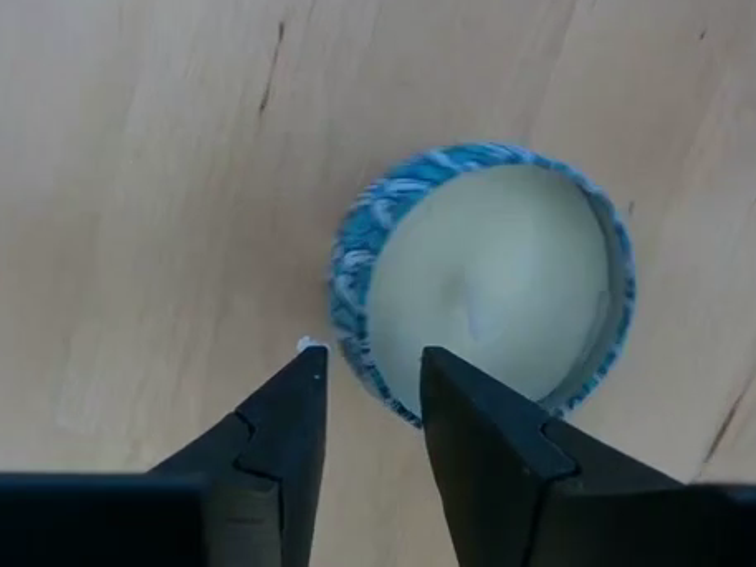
Measured along the approach axis, the fingertips are short of the small blue-rimmed cream holder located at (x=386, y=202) by 7mm.
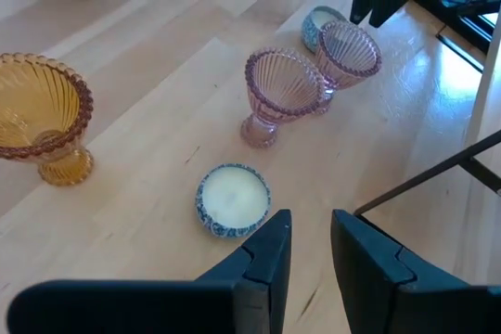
Measured along the approach axis, the fingertips are short of the small round candle stick holder located at (x=284, y=77) by 189mm.
